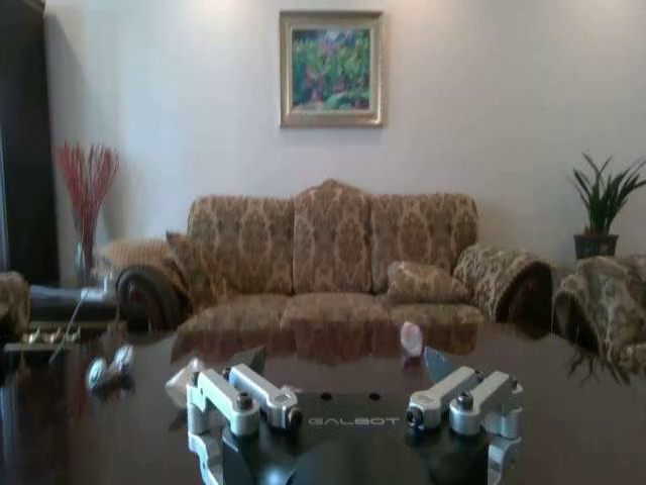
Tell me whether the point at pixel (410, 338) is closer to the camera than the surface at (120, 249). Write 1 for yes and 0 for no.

1

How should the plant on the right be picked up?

By its pot, keeping it upright

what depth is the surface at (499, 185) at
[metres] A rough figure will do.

2.5

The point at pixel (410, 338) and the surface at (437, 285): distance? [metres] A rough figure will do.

0.9

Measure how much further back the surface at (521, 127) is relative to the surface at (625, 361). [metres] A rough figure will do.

1.3

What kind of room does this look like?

A living room

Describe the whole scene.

A patterned brown sofa with a cushion stands against a pale wall, below a colorful painting in a gold frame. Red branches stand on the left and a potted plant is on the right. In front is a dark, shiny surface with a few small items on it, and a black and silver gripper marked GALBOT reaches in from the bottom.

